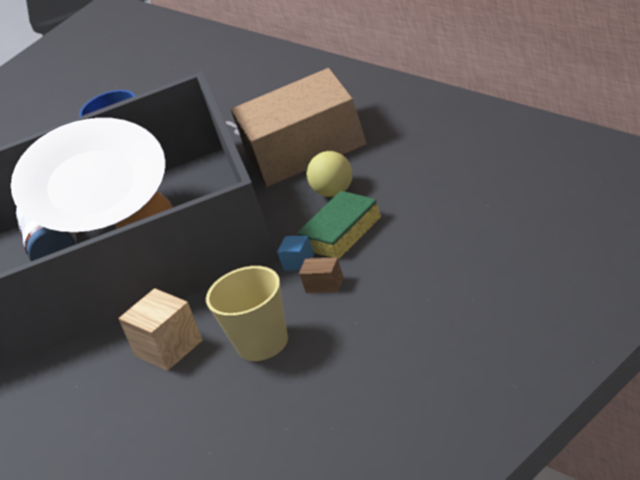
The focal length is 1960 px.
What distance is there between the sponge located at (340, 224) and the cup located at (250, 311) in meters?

Approximately 0.23 m.

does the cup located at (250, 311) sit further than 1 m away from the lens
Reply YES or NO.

YES.

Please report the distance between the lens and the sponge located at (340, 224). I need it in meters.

2.36 m from the camera.

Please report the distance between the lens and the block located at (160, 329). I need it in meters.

I'd say 2.25 m.

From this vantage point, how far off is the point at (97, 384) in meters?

About 2.29 m.

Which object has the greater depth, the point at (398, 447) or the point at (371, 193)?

The point at (371, 193), I'd say.

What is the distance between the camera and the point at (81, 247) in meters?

2.31 m, roughly.

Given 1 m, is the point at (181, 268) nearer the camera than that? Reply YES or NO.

NO.

